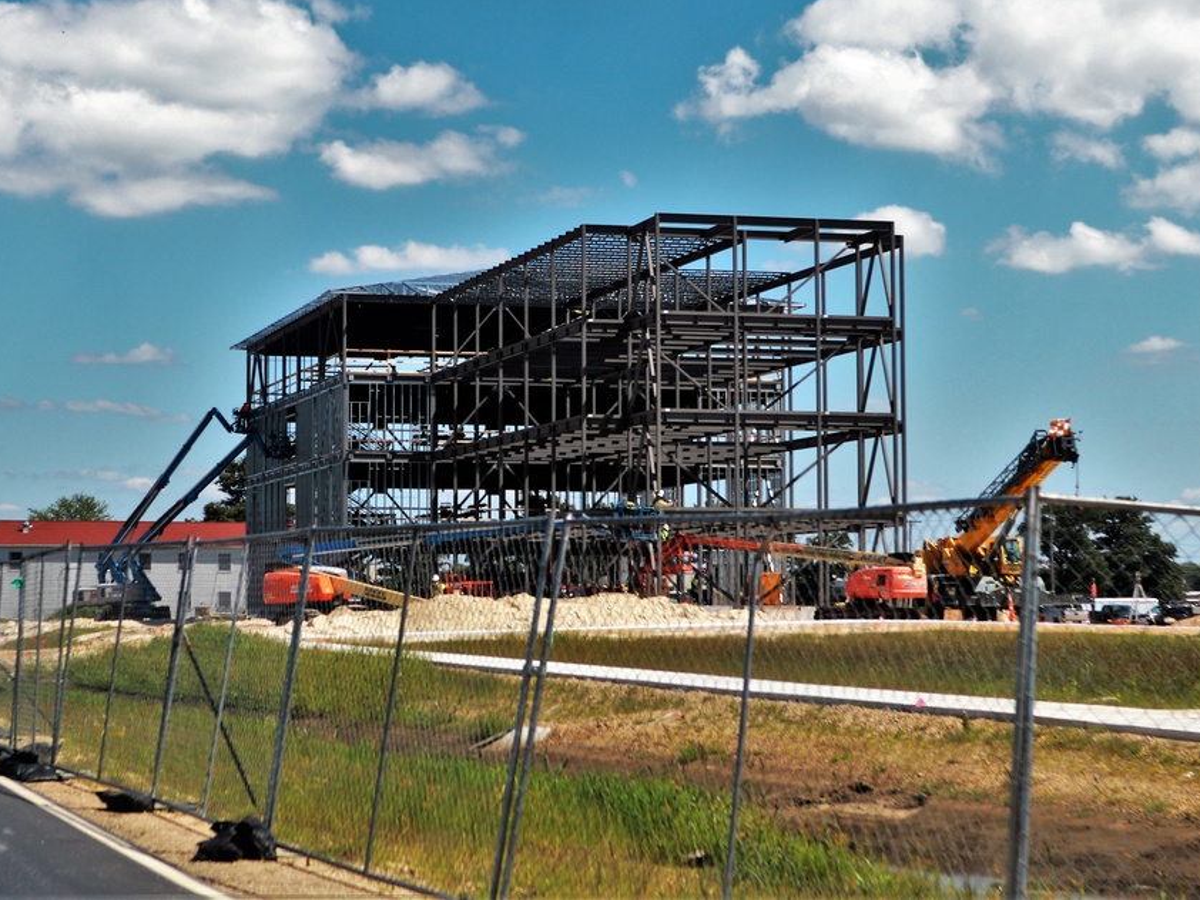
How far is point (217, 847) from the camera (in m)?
11.148
